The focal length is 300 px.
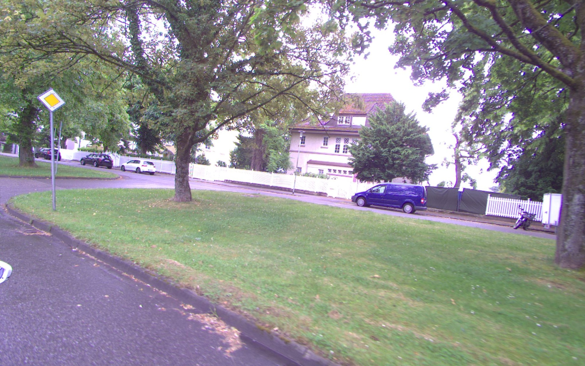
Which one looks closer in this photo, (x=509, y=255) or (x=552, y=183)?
(x=509, y=255)

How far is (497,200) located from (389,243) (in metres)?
17.7

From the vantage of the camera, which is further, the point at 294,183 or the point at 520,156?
the point at 294,183

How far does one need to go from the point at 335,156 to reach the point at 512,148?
656 inches

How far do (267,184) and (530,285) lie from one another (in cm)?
2553

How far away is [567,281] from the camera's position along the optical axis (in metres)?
5.20

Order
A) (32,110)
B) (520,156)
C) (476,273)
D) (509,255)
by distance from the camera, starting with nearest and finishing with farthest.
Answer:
1. (476,273)
2. (509,255)
3. (32,110)
4. (520,156)

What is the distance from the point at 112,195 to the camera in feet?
38.1

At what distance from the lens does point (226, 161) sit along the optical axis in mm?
53615

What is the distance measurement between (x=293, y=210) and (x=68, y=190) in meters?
9.57

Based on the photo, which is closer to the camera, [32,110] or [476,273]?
[476,273]

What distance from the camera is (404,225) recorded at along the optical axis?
10436 mm

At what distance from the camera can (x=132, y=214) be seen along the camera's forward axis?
8482mm

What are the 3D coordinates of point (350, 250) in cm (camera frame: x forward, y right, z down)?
(660, 125, 124)

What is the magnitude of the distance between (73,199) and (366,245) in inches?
361

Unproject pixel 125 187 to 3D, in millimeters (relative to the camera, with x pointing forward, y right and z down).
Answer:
(15719, -8831, -194)

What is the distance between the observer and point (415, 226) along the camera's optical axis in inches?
421

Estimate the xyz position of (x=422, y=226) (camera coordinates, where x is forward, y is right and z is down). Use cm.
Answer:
(1088, 466, 124)

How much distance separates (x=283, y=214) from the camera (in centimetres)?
1121

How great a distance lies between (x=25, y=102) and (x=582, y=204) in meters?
22.3

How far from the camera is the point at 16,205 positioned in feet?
25.7

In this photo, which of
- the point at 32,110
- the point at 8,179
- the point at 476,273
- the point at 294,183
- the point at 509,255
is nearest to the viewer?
the point at 476,273

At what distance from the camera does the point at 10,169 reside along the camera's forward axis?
17.6 meters
